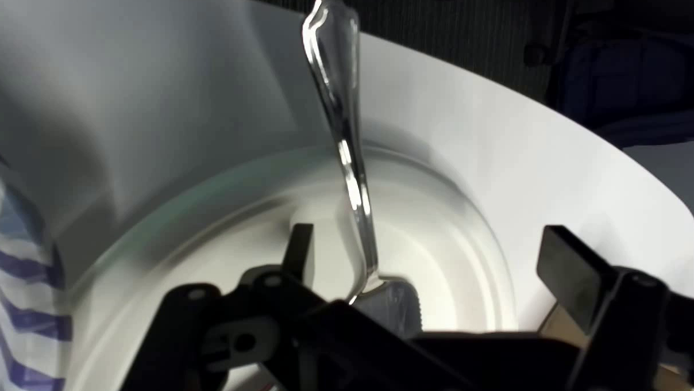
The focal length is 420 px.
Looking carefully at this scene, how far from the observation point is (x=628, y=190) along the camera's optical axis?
0.922 ft

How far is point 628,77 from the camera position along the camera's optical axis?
1126mm

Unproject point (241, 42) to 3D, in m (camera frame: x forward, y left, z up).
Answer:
(0.152, 0.038, 0.055)

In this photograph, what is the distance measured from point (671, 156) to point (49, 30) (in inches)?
59.42

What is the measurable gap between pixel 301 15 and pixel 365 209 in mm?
82

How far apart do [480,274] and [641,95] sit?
1179mm

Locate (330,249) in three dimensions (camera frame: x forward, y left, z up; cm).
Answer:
(17.6, 0.7, -2.3)

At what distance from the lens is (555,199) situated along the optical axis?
250 millimetres

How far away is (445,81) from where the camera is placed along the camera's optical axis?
0.651ft

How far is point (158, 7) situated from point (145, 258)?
0.084m

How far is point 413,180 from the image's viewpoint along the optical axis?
0.199 m

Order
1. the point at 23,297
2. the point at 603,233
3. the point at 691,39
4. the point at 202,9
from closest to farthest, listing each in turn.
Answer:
the point at 23,297 < the point at 202,9 < the point at 603,233 < the point at 691,39

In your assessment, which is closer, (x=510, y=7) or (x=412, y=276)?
(x=412, y=276)

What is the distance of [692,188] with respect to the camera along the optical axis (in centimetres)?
118.9

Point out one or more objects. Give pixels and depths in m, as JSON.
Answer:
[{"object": "silver spoon", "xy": [350, 162], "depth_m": 0.175}]

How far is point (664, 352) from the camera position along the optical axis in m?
0.113

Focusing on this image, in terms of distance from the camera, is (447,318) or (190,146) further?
(447,318)

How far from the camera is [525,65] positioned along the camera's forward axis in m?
1.155
